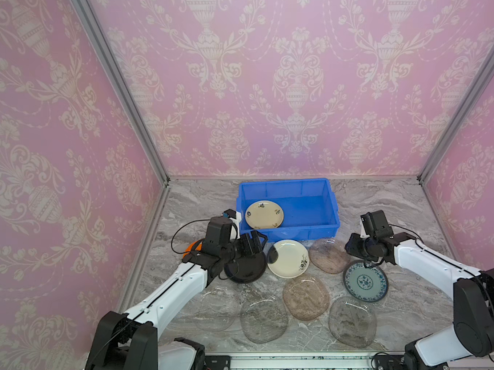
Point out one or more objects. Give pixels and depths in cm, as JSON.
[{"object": "clear glass plate", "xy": [349, 315], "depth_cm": 85.0}, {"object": "cream plate with flowers", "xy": [286, 258], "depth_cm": 97.7}, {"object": "clear glass plate", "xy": [218, 312], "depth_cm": 86.1}, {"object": "clear glass plate", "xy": [264, 320], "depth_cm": 84.5}]
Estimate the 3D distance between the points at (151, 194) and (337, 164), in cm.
83.6
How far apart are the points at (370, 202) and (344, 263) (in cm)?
32.9
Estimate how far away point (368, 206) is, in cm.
113.7
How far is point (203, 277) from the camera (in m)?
0.586
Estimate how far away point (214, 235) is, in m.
0.664
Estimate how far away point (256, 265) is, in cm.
94.6
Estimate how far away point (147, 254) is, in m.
1.017
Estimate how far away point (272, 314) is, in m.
0.855
